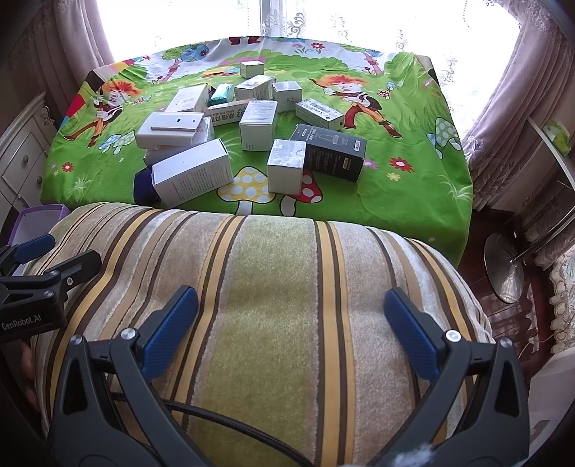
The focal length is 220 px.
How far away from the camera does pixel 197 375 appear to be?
0.08 metres

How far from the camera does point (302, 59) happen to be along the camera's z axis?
1.584 ft

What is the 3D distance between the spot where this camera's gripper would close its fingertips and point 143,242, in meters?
0.11

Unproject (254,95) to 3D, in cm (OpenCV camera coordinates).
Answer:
(-5.8, -20.4, 30.8)

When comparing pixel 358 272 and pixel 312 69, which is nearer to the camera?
pixel 358 272

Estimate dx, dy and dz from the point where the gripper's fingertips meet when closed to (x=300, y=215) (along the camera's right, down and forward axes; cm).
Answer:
(0.8, -4.4, 9.2)

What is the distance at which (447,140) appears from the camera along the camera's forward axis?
27.2cm

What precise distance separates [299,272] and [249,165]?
0.18m

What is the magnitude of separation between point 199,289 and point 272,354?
5.4 centimetres

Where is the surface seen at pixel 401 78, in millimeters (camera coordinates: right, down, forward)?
(254, -332, 381)

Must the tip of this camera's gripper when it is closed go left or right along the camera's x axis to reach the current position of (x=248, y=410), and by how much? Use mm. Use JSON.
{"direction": "left", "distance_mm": 19}

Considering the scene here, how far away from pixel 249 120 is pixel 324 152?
0.325 feet

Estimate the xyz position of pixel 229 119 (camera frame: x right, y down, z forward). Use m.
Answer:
(-0.093, -0.157, 0.300)

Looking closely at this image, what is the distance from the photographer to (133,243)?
130 mm

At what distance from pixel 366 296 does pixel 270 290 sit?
0.05 meters

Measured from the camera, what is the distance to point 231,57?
507 millimetres

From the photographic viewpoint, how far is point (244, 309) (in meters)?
0.11

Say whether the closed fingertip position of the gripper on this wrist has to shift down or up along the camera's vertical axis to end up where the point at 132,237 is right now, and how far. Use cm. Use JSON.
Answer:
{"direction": "up", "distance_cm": 2.5}

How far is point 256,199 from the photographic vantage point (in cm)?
23.1

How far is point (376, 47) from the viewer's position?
508mm

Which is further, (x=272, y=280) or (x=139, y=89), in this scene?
(x=139, y=89)

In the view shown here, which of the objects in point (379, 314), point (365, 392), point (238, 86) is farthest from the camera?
point (238, 86)

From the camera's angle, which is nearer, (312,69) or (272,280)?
(272,280)

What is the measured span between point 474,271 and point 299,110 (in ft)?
3.15

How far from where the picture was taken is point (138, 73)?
438mm

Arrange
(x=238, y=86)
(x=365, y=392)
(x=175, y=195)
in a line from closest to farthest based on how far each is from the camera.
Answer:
1. (x=365, y=392)
2. (x=175, y=195)
3. (x=238, y=86)

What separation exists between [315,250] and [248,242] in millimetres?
41
